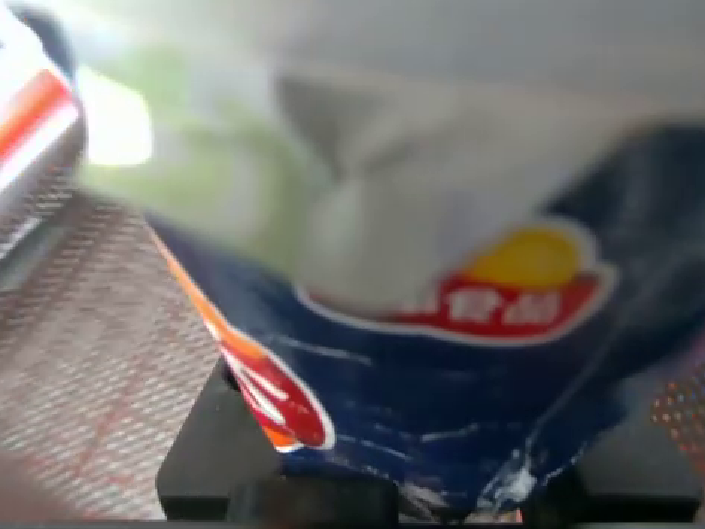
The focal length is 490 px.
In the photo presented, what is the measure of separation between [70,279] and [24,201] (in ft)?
0.248

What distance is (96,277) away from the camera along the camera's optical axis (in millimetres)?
444

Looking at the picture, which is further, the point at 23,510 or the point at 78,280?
the point at 78,280

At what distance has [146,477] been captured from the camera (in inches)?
13.70

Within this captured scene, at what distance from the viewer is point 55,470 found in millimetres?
360

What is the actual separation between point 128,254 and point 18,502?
21.3 centimetres

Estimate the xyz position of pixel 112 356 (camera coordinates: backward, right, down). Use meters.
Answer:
(-0.405, -0.200, 0.077)

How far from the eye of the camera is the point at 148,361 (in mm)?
399

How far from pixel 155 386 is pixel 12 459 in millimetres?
115

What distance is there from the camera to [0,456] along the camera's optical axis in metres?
0.366

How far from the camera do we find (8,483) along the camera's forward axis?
349 millimetres

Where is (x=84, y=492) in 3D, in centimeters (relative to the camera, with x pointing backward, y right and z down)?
(-34.9, -19.5, 16.6)

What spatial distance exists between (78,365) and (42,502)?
10.5 centimetres

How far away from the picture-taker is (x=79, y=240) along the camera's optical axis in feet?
1.466

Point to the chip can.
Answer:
(447, 355)

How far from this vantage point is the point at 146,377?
391mm
